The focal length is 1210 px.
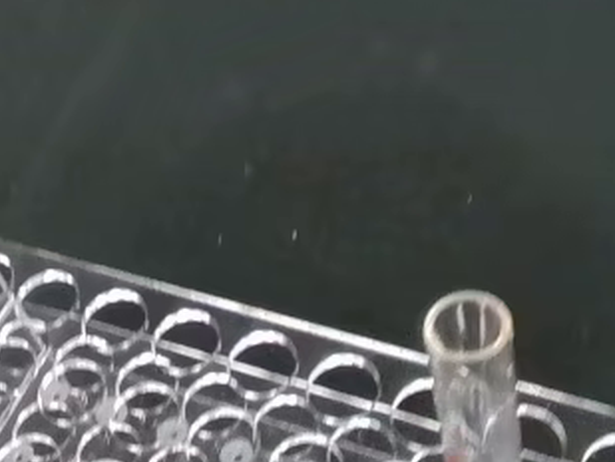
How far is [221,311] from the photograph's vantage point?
0.36 metres

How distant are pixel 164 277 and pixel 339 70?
0.11m

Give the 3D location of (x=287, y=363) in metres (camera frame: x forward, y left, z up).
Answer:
(0.365, 0.006, -0.040)

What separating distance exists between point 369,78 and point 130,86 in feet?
0.31

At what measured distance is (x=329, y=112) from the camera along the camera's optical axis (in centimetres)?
45.4

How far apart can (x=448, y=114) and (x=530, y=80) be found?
0.03 meters

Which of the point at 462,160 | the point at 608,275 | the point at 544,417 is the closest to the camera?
the point at 544,417

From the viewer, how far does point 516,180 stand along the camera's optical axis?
422 mm

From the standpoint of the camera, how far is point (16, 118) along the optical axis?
0.47m

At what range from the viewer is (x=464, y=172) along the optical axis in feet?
1.40

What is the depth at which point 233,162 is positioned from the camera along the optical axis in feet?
1.46

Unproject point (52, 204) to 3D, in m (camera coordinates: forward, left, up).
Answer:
(0.445, 0.094, 0.010)

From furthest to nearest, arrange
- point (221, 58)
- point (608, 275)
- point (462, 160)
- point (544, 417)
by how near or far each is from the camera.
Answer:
point (221, 58) > point (462, 160) > point (608, 275) > point (544, 417)

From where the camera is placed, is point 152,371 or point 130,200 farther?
point 130,200

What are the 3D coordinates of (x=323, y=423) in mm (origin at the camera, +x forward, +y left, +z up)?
(354, -5, -56)

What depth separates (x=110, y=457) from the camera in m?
0.36

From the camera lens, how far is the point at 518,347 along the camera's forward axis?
382 millimetres

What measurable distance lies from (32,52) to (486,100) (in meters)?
0.19

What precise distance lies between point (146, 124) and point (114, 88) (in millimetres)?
26

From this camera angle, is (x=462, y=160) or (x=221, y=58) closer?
(x=462, y=160)

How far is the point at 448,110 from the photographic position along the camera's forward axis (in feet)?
1.46

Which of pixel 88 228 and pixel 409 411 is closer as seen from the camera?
pixel 409 411

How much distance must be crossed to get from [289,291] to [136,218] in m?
0.07
